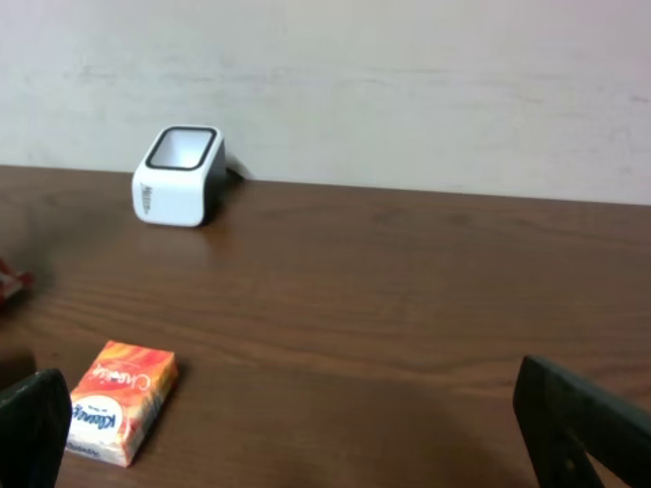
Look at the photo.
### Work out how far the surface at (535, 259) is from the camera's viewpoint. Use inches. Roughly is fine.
18

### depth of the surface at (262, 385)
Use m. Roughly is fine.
0.31

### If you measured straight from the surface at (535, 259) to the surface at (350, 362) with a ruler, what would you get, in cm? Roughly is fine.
25

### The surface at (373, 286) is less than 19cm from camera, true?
No.

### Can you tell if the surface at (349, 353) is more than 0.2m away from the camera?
Yes.

